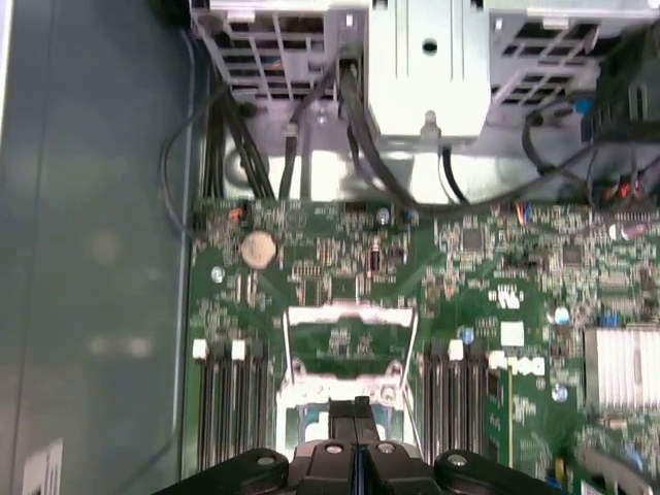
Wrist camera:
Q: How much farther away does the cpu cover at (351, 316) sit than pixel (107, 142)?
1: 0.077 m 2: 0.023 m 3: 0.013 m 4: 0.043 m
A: 1: 0.077 m
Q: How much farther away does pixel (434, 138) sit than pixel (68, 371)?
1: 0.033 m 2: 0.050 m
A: 1: 0.033 m
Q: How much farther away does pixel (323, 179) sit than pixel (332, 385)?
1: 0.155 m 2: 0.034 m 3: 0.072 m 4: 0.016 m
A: 2: 0.034 m
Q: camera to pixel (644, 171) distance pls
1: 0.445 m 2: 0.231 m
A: 2: 0.231 m
